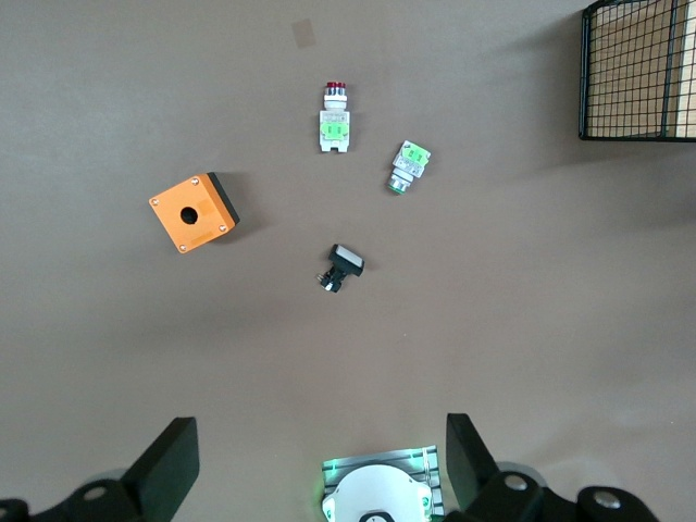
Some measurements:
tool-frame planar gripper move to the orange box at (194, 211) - 0.187 m to the left / 0.098 m up.
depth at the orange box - 0.526 m.
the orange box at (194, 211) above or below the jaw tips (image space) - Above.
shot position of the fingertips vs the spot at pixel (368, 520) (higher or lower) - Higher.
